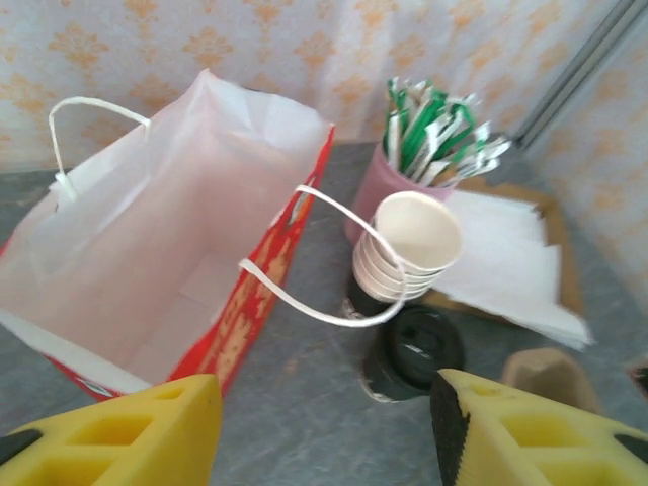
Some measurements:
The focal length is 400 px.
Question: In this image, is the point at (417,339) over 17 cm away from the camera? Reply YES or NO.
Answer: YES

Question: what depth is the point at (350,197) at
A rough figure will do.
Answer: ~62 cm

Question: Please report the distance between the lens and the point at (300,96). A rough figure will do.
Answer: ~60 cm

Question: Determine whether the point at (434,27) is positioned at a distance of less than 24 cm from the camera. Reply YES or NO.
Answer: NO

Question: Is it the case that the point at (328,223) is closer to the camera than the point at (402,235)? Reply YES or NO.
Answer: NO

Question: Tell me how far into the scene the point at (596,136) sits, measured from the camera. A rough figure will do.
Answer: ~70 cm

